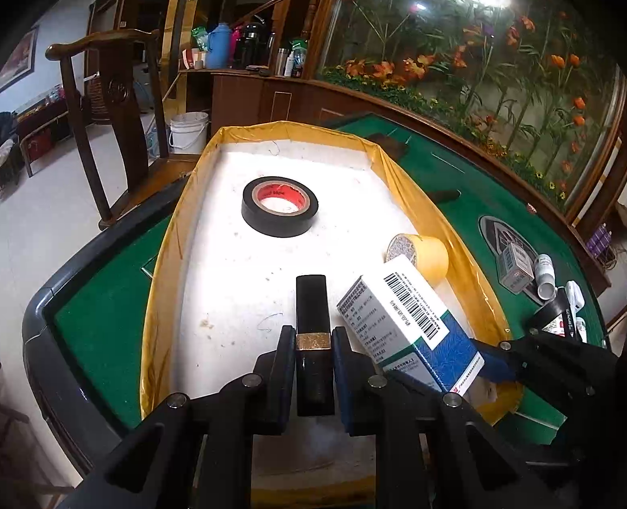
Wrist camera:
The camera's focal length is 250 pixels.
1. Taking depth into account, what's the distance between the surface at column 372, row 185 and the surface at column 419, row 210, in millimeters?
approximately 73 millimeters
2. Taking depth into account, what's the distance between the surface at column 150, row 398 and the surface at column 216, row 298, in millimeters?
approximately 75 millimeters
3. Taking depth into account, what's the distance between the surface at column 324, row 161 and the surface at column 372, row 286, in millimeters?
approximately 202 millimeters
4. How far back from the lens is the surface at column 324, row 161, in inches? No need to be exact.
approximately 11 inches
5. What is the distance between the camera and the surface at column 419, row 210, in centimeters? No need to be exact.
approximately 21 centimeters
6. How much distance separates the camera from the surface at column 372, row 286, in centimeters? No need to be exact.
approximately 11 centimeters
